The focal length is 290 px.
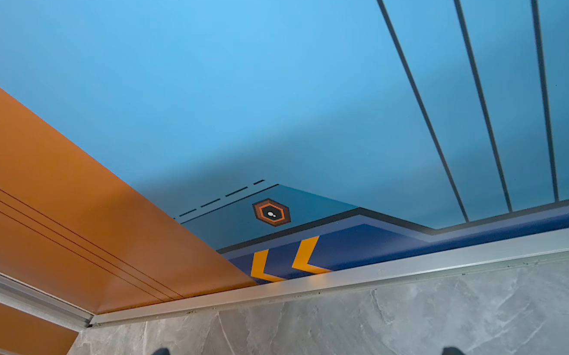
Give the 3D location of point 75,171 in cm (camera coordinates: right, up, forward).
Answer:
(-24.6, 0.4, 36.7)

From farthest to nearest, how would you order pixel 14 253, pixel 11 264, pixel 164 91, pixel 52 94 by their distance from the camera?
pixel 11 264, pixel 14 253, pixel 52 94, pixel 164 91

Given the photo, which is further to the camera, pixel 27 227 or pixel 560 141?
pixel 27 227

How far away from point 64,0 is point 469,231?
15.29 inches

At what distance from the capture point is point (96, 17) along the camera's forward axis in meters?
0.228

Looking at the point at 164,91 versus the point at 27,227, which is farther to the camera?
the point at 27,227

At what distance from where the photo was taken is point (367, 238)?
33.3 centimetres

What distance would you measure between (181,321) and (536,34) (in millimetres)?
566

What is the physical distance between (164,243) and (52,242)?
0.233 metres

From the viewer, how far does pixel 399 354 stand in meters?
0.256

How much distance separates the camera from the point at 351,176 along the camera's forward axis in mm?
277

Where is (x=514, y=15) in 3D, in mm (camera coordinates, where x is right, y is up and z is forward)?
(136, 88, 167)

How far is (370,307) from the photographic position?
0.995 ft

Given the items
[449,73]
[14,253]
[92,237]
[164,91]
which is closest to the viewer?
[449,73]

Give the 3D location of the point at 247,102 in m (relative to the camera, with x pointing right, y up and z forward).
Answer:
(-0.029, 0.057, 0.247)

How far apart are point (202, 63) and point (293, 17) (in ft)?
0.259

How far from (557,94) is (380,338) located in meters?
0.240

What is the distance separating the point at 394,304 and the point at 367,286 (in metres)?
0.041

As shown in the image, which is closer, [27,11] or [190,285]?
[27,11]

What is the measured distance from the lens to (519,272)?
23.7cm

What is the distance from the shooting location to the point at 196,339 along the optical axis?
1.478ft

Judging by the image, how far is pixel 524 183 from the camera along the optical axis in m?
0.238

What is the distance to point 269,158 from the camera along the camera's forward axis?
11.14 inches
